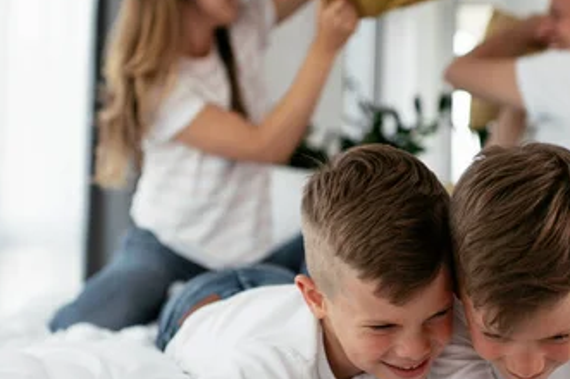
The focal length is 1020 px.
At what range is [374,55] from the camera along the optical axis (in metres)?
5.31

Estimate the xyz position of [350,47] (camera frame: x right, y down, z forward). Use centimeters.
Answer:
(33, -70, 510)

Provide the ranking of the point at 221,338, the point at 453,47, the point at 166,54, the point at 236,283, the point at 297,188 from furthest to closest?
the point at 453,47 → the point at 297,188 → the point at 166,54 → the point at 236,283 → the point at 221,338

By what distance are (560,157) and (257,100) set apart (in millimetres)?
1518

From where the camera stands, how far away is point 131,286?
203 centimetres

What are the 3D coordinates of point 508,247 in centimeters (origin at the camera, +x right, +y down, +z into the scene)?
(22, 6, 99)

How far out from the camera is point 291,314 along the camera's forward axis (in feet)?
4.60

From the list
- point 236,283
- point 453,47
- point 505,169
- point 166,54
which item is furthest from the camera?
point 453,47

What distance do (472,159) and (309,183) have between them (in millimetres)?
193

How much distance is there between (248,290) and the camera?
1.65 meters

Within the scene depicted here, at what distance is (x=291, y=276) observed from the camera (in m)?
1.91

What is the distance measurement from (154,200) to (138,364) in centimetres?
93

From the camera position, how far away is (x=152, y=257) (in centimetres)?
216

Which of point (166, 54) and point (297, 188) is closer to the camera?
point (166, 54)

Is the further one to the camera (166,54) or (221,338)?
(166,54)

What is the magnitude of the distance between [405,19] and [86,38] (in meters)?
2.35

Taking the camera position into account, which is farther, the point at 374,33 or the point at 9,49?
the point at 374,33

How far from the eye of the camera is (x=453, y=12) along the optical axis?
15.6 feet

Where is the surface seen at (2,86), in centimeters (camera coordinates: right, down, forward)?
(-78, -28, 287)

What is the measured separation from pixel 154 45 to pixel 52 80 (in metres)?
0.94

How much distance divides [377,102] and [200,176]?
10.2ft

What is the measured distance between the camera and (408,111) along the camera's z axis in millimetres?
5341

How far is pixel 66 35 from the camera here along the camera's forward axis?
3140 mm
